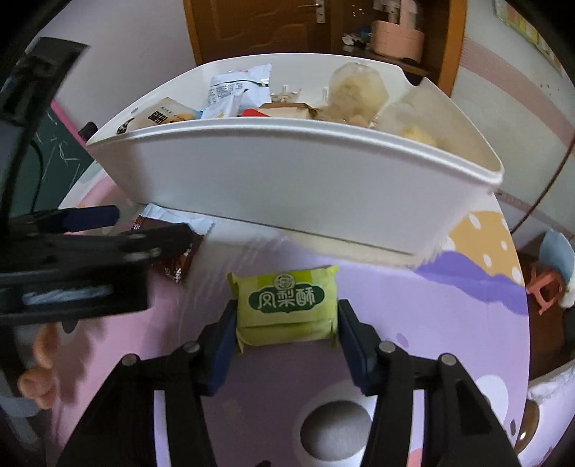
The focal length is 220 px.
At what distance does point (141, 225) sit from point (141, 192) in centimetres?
3.8

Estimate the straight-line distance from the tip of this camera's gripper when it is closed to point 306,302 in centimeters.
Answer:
2.5

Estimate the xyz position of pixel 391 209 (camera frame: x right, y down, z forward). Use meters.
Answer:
(0.056, -0.021, 0.108)

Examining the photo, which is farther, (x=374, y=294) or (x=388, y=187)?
(x=374, y=294)

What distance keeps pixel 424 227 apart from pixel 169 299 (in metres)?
0.172

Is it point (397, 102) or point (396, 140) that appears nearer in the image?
point (396, 140)

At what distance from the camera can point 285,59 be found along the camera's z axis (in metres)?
0.222

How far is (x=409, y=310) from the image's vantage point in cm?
12.3

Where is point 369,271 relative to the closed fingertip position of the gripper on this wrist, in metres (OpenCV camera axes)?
(0.054, -0.021, 0.010)

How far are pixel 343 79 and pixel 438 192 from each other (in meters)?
0.129

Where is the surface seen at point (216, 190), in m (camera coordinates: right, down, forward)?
(-0.048, -0.038, 0.138)

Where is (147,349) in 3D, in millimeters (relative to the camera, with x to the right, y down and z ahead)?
(-96, 70, 116)

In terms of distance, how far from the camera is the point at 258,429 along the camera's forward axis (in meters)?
0.090

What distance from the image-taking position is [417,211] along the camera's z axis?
0.336 feet

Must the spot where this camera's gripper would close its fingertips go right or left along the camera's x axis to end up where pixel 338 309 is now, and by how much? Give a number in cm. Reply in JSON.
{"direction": "right", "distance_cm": 2.5}

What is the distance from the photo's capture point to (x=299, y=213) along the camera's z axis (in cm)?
13.7

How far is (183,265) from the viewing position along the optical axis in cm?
14.0

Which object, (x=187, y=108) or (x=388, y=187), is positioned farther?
(x=187, y=108)

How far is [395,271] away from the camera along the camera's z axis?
0.453 ft

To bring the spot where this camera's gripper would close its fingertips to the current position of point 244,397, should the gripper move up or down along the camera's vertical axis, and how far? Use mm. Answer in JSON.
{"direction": "down", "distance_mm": 48}

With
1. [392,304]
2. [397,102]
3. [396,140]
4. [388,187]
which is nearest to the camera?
[396,140]

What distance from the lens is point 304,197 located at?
12.2 cm

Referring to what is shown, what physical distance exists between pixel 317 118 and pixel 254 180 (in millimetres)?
106

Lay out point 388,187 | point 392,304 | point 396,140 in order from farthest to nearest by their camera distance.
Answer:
point 392,304 → point 388,187 → point 396,140

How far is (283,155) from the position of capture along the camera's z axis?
98 millimetres

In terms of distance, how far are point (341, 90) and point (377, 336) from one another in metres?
0.177
